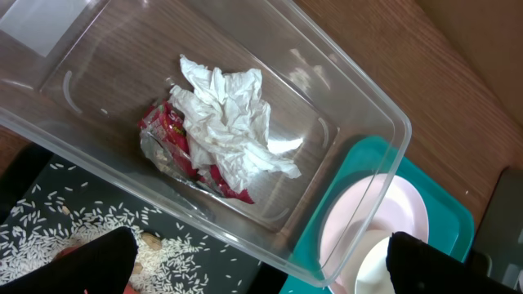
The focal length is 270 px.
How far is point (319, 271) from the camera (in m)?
0.247
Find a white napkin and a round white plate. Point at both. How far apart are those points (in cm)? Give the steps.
White napkin: at (225, 111), depth ≈ 26.7 cm
Round white plate: at (400, 216), depth ≈ 39.5 cm
Difference across the image ≈ 28.0 cm
Depth difference = 39.5 − 26.7 = 12.8 cm
Straight-line distance = √(difference across the image² + depth difference²) = √(28.0² + 12.8²) = 30.8 cm
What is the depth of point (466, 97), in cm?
45.5
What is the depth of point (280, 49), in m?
0.282
